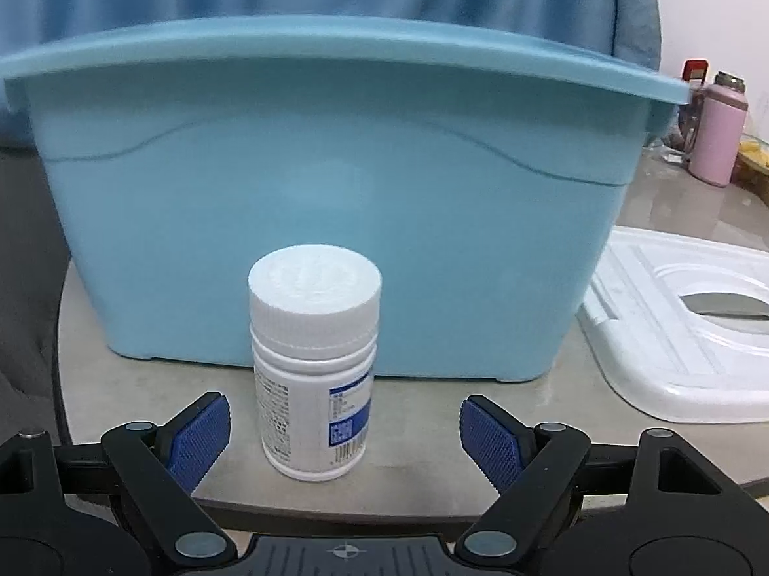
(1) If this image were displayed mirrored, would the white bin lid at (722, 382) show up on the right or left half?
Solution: Left
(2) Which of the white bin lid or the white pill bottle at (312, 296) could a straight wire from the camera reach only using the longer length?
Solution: The white bin lid
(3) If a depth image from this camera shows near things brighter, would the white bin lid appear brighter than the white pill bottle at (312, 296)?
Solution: No
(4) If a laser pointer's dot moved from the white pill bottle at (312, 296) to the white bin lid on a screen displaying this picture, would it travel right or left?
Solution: Right
